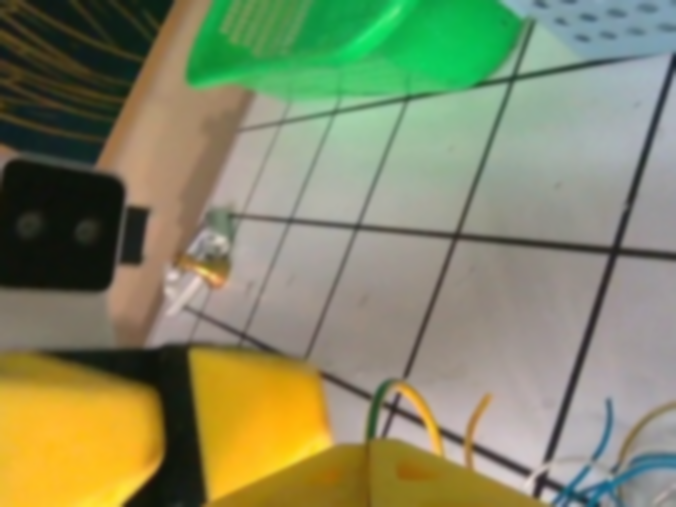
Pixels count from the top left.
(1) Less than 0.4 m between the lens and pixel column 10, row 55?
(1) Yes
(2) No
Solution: 2
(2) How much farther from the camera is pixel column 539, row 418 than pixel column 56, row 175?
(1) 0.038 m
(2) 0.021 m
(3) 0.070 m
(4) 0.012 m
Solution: 3
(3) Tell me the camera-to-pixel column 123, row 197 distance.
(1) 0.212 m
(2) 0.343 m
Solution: 1
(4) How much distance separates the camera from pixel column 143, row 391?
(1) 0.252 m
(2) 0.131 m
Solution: 2
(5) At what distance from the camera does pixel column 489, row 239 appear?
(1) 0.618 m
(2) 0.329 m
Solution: 2
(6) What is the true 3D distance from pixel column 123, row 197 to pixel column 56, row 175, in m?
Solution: 0.023 m
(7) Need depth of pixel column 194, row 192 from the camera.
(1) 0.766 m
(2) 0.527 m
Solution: 1
